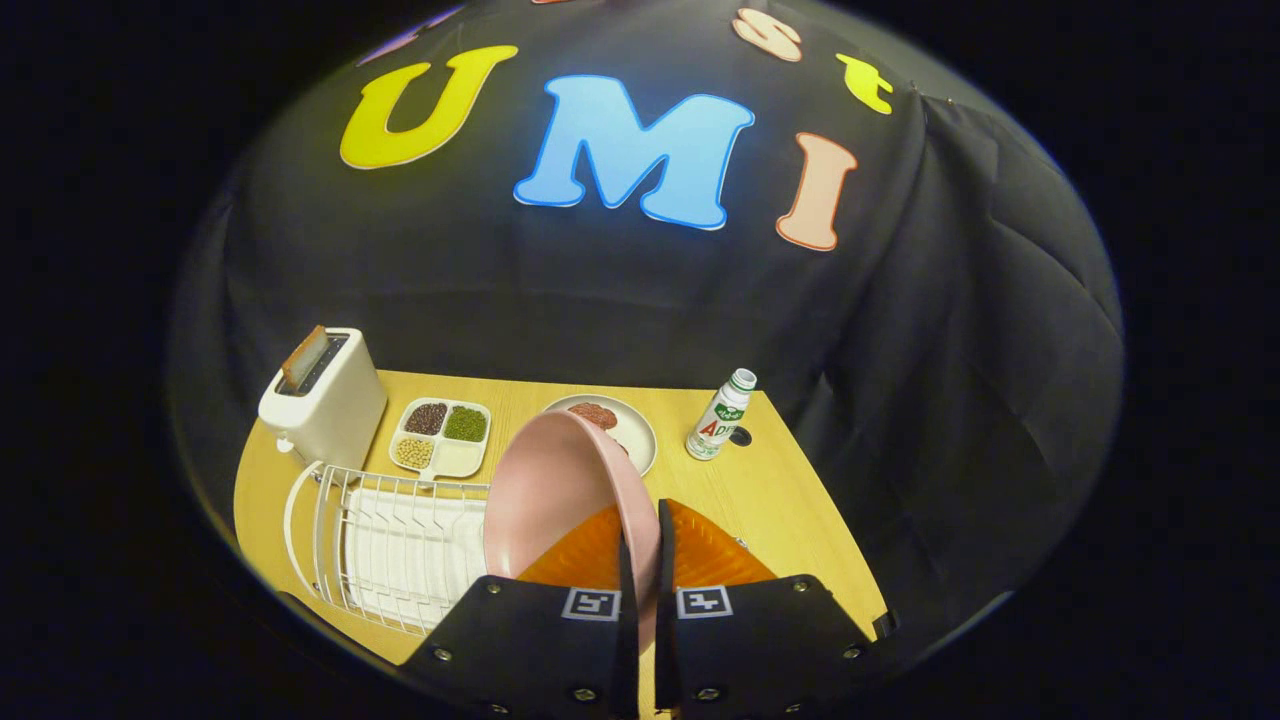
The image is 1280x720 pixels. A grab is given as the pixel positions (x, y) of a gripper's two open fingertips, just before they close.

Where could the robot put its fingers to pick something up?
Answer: [[717, 383], [755, 399]]

